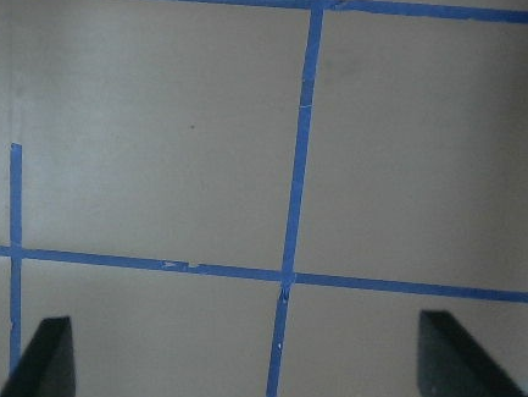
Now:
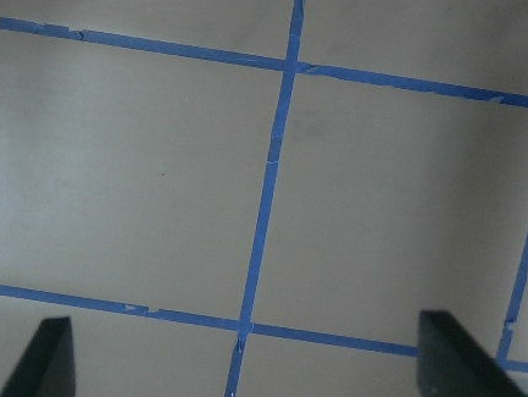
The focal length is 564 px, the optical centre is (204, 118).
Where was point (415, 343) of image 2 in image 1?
[467, 285]
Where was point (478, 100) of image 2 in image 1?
[523, 24]
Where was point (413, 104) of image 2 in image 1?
[453, 33]
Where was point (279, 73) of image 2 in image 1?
[307, 12]
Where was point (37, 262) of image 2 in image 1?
[73, 224]
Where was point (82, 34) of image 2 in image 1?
out of view
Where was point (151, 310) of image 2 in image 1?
[191, 266]
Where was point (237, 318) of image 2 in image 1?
[279, 268]
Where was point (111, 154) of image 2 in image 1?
[138, 110]
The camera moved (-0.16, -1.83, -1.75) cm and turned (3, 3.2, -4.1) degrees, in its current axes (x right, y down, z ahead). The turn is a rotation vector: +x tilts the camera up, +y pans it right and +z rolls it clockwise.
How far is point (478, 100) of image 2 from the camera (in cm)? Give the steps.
Same point in image 1: (523, 24)
Lens distortion: small
Without the rotation = (523, 24) rotated by (-3, -3.2, 4.1) degrees = (485, 77)
Shift in y = 77 - 100 = -23 px
Pixels from centre = 77 - 118 = -41 px
Depth = (focal length * move down - pixels from centre * move ahead) / shift = (564 * (-1.83) - (-41) * (-1.75)) / (-23) = (-1032.12 - 71.75) / (-23) = -1103.87 / (-23) = 48.0 cm
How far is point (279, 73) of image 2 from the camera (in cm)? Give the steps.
Same point in image 1: (307, 12)
Lens distortion: small
Without the rotation = (307, 12) rotated by (-3, -3.2, 4.1) degrees = (280, 49)
Shift in y = 49 - 73 = -24 px
Pixels from centre = 49 - 118 = -69 px
Depth = (focal length * move down - pixels from centre * move ahead) / shift = (564 * (-1.83) - (-69) * (-1.75)) / (-24) = (-1032.12 - 120.75) / (-24) = -1152.87 / (-24) = 48.0 cm
